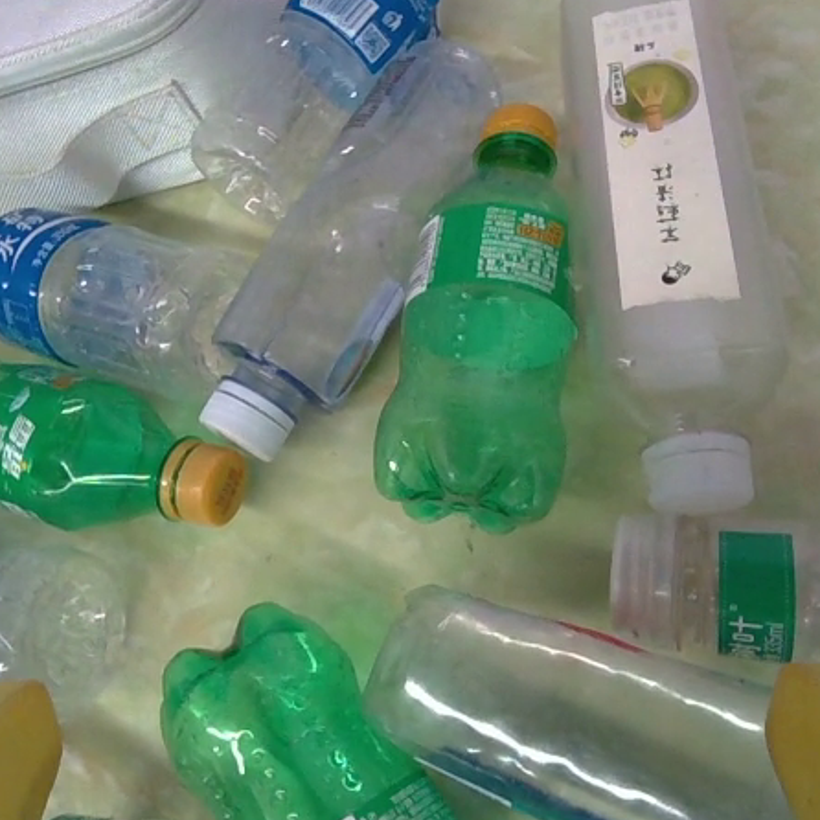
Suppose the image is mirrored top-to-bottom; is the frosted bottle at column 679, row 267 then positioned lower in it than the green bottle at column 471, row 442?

Yes.

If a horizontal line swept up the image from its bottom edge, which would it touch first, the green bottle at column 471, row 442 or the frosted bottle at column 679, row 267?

The green bottle.

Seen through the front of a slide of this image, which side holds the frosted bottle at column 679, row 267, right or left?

Right.

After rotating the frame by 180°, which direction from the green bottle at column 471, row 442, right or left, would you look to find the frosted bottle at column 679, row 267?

Left.

